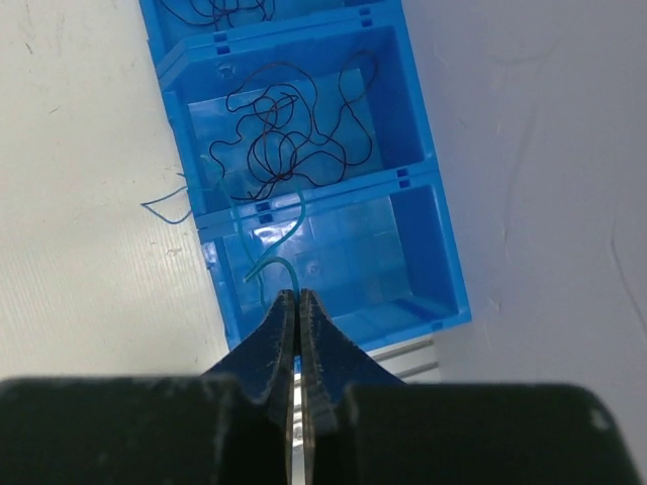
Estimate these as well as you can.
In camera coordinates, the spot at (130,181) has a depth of 47 centimeters.
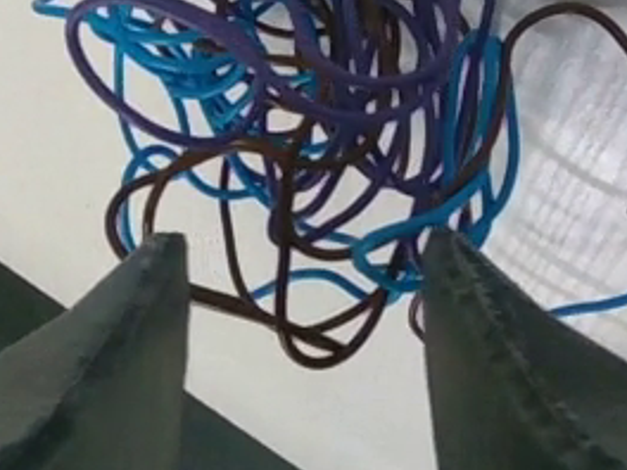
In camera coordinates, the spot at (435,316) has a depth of 12 centimeters.
